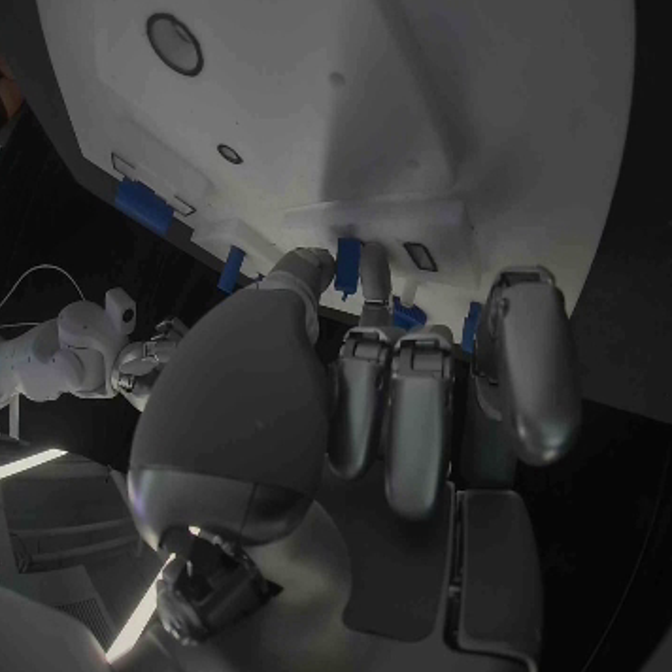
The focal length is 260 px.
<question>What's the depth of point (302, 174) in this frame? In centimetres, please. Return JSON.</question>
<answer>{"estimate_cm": 9.6}</answer>
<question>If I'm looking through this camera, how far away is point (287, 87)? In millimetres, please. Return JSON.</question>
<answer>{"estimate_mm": 58}</answer>
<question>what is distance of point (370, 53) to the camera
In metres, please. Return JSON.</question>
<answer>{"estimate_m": 0.043}</answer>
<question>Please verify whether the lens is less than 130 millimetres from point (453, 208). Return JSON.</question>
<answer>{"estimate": true}</answer>
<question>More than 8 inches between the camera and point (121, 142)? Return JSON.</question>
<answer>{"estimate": false}</answer>
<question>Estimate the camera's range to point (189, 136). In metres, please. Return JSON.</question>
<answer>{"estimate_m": 0.094}</answer>
